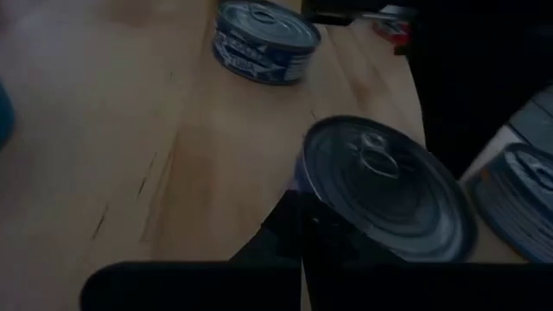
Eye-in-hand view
Operator: what depth is the silver-lidded can near (380, 185) at
[centimeters]
Robot: ~12.8 cm
Operator: what depth is the spot at (503, 238) at
[centimeters]
Robot: ~17.1 cm
Operator: what depth is the spot at (143, 199) at
[centimeters]
Robot: ~12.0 cm
Operator: what depth is the spot at (114, 89) at
[centimeters]
Robot: ~16.1 cm
Operator: what depth is the spot at (219, 73) at
[centimeters]
Robot: ~20.6 cm
